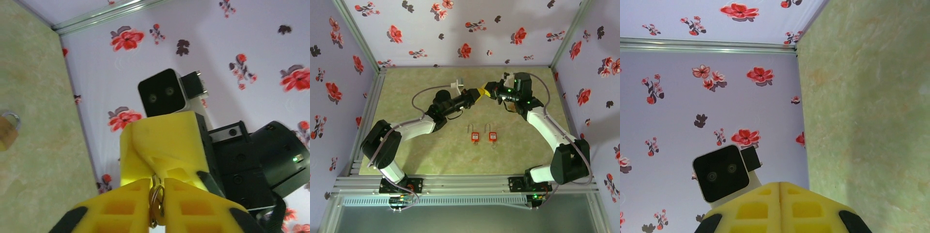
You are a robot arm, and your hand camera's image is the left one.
- the brass padlock at 7,132 lateral side vs the fingertips: Left
- the brass padlock at 7,132 forward separation from the jaw tips along the tool axis: 0.19 m
